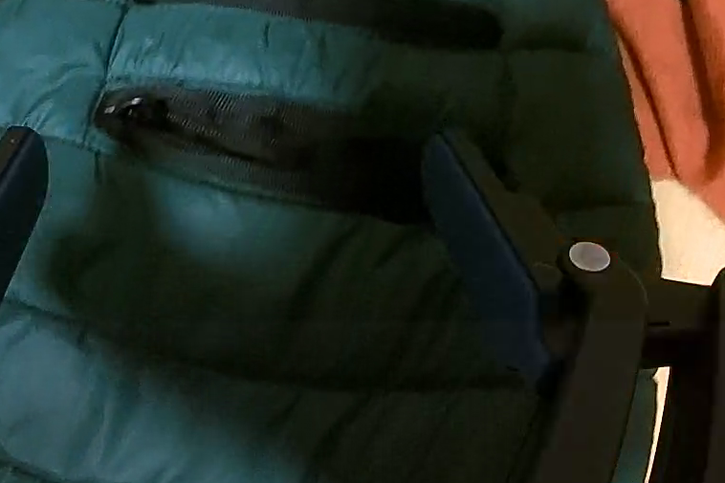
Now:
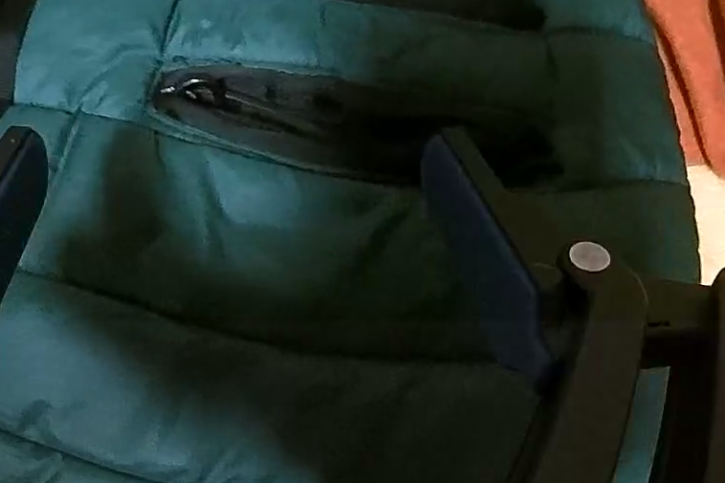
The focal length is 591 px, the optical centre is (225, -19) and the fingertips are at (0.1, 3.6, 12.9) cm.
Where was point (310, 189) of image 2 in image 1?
[250, 213]
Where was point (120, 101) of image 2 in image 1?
[63, 121]
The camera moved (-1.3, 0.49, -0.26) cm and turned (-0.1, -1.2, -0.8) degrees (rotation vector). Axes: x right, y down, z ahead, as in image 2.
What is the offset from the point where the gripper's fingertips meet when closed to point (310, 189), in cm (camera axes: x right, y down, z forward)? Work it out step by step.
In image 1: (250, 213)
Lens distortion: small
Without the rotation = (250, 213) rotated by (0.1, 1.2, 0.8) degrees = (259, 212)
Disparity in x = 259 - 310 = -51 px
Pixels from centre = 259 - 225 = 34 px
Depth = (focal length * move right - pixels from centre * move ahead) / disparity = (591 * (-1.3) - 34 * (-0.26)) / (-51) = (-768.3 - (-8.84)) / (-51) = -759.46 / (-51) = 14.9 cm
Right of the camera: about 2.2 cm
Down from the camera: about 5.5 cm
Offset = (right, down, depth) - fingertips = (2.2, 5.5, 14.9) - (0.1, 3.6, 12.9) = (2.1, 1.9, 2.0) cm
Between the fingers? no
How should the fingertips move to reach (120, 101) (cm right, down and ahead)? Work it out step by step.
In image 1: (63, 121)
Lens distortion: too large to triangulate
Estimated depth: about 16.2 cm
Right of the camera: about -3.0 cm
Down from the camera: about 3.4 cm
Offset = (right, down, depth) - fingertips = (-3.0, 3.4, 16.2) - (0.1, 3.6, 12.9) = (-3.1, -0.2, 3.3) cm
Between the fingers? no
